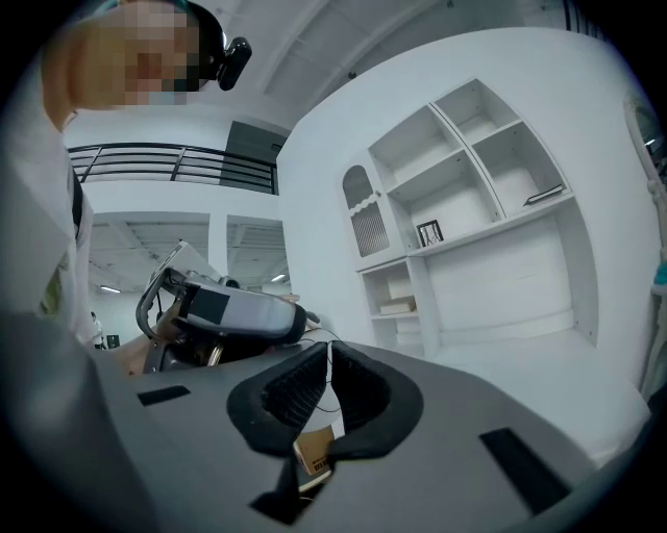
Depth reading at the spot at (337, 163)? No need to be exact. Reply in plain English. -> Roughly 1.3 m from the viewpoint.
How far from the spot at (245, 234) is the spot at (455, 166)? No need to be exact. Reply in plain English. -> ~2.8 m
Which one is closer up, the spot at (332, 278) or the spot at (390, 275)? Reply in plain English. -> The spot at (390, 275) is closest.
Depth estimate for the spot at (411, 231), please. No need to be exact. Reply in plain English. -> Close to 0.8 m.
